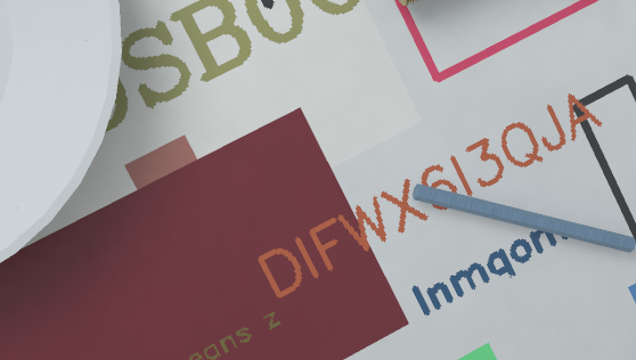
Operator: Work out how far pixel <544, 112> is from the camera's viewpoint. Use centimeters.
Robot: It's roughly 32.5 cm from the lens.
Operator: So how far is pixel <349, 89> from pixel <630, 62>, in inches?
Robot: 4.2 in or so.
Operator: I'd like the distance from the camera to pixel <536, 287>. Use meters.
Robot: 0.329 m from the camera.
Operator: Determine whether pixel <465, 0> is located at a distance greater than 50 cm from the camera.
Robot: No
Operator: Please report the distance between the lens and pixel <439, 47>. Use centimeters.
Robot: Looks like 31.9 cm.
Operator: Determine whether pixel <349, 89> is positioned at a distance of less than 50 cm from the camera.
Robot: Yes
